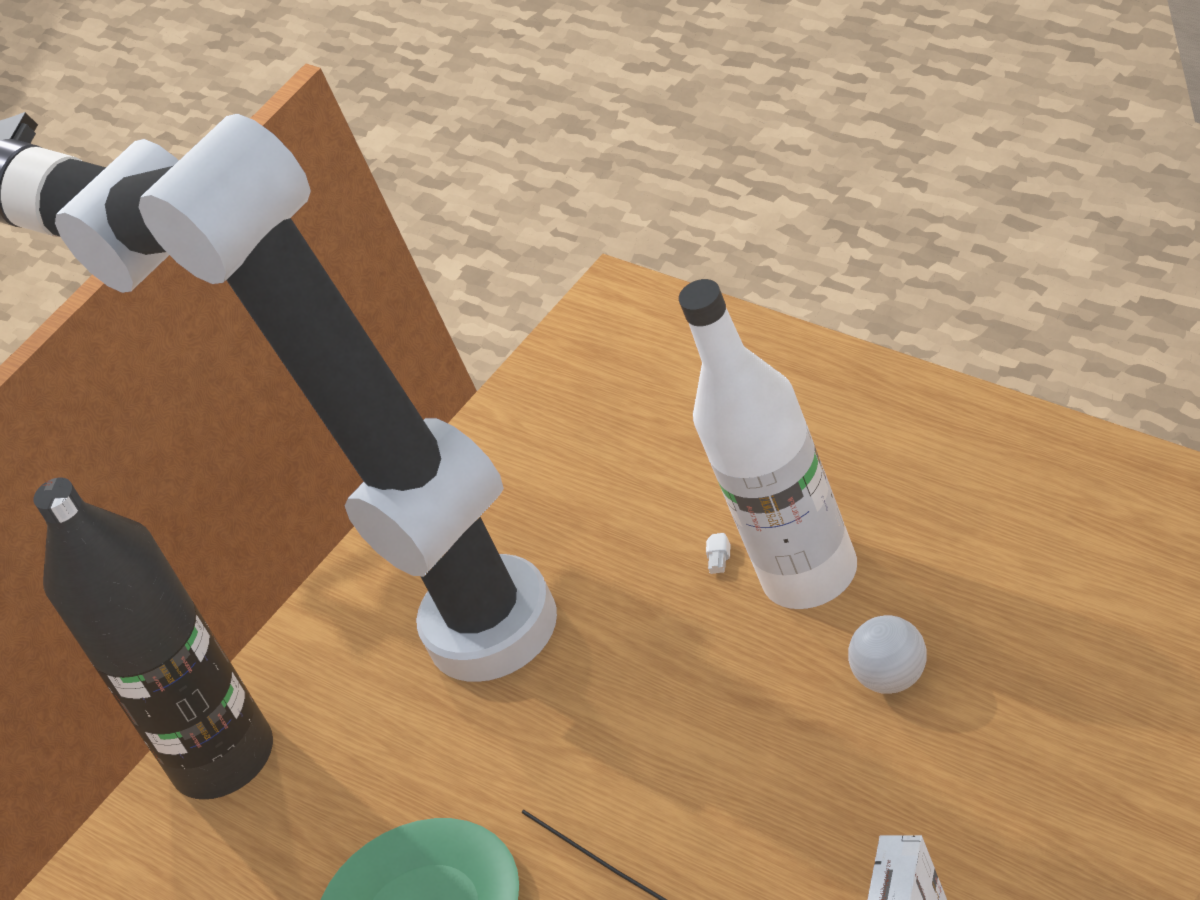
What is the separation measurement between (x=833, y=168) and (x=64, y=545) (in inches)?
66.38

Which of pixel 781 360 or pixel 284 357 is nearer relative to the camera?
pixel 284 357

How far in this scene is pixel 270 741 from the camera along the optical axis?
237.0 centimetres

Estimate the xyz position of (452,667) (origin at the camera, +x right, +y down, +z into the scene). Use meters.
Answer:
(-0.114, 0.168, 2.343)

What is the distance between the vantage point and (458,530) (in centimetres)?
225.6

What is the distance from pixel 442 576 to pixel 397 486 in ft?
0.321

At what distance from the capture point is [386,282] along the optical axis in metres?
2.913

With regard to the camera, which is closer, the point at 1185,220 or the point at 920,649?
the point at 920,649

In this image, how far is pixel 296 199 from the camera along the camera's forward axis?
2.115 metres

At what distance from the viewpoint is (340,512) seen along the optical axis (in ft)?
9.705

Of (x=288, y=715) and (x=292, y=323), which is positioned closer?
(x=292, y=323)

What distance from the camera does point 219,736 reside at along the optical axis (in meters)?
2.313

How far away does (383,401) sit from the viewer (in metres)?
2.197

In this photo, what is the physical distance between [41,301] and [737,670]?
6.346ft

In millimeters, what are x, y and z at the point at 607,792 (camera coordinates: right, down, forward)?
(6, 252, 2235)

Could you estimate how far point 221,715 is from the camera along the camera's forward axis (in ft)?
7.567

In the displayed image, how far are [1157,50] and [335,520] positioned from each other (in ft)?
4.184
